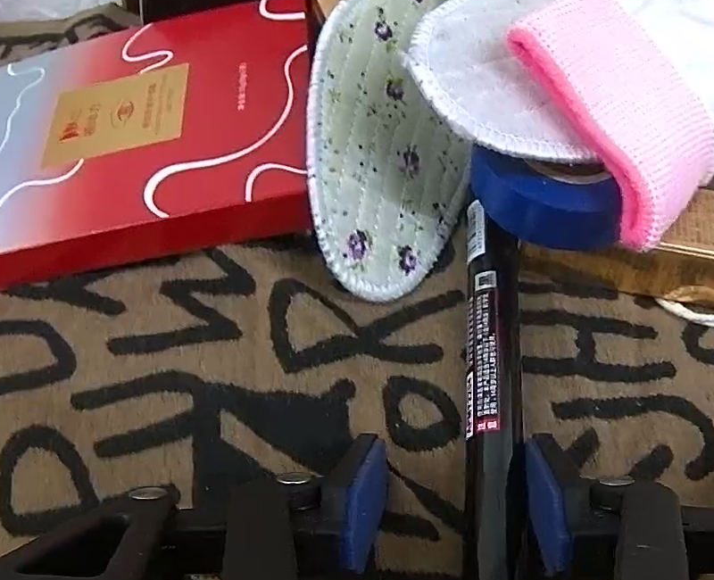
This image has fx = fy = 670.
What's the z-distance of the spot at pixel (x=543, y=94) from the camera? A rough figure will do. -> 17 cm
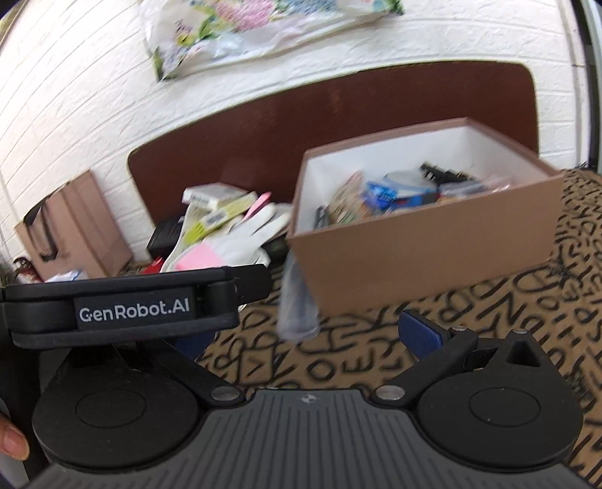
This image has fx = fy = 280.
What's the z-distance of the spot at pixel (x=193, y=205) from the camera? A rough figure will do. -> 47 cm
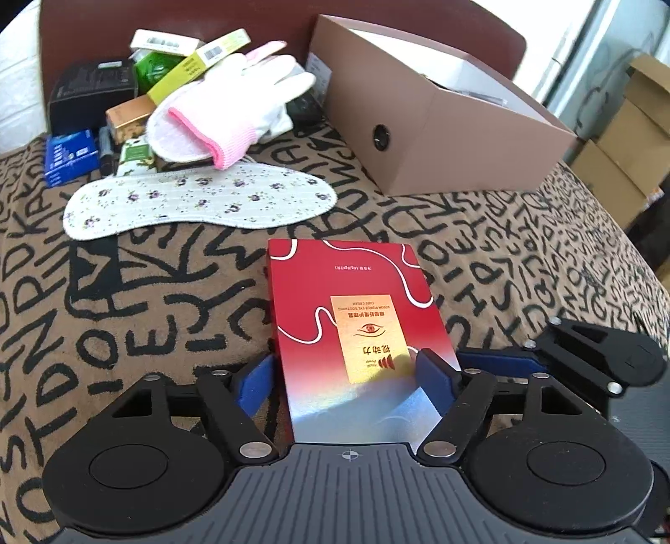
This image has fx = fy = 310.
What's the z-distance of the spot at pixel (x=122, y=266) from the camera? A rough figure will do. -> 16 cm
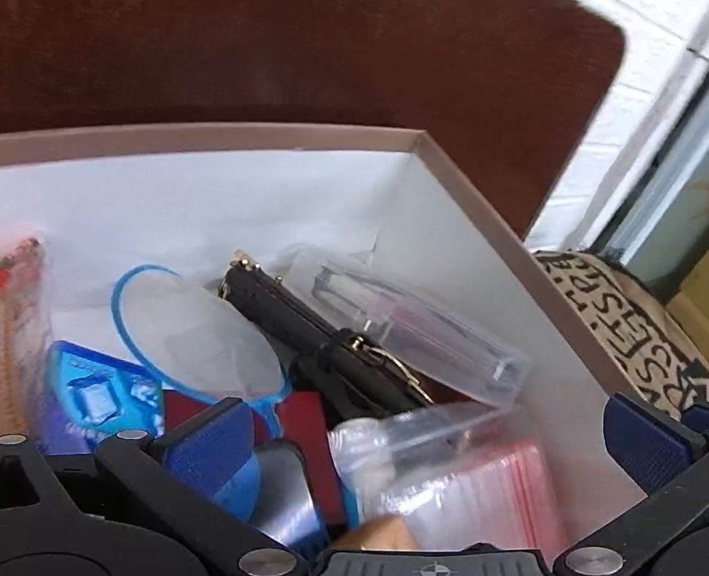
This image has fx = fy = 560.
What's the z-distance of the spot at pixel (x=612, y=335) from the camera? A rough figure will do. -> 45 cm
